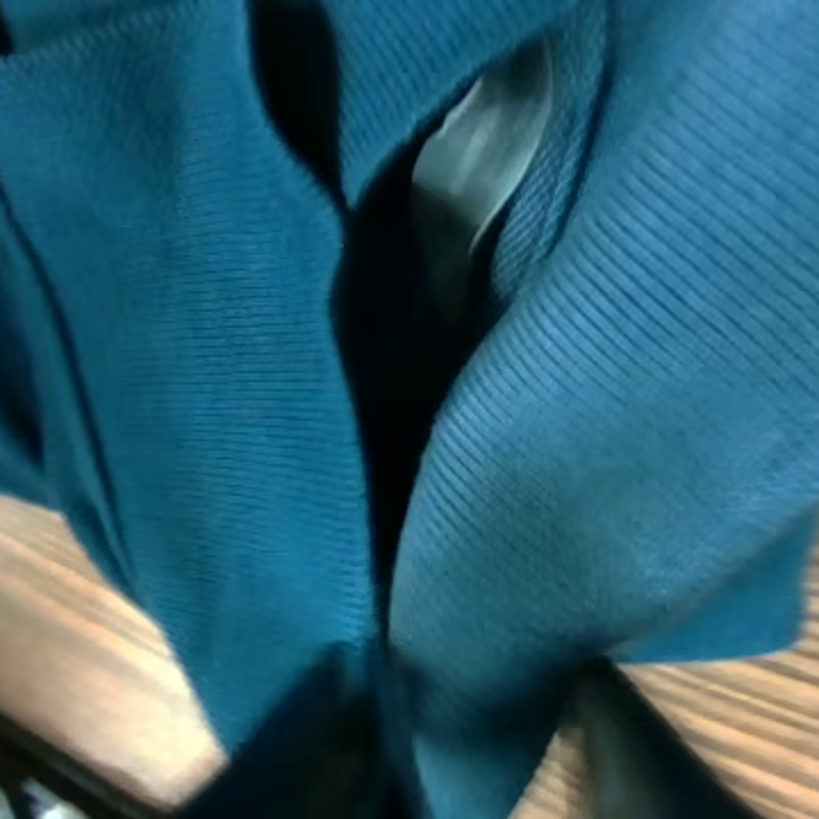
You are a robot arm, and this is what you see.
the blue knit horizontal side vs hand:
right
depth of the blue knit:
3.4 inches
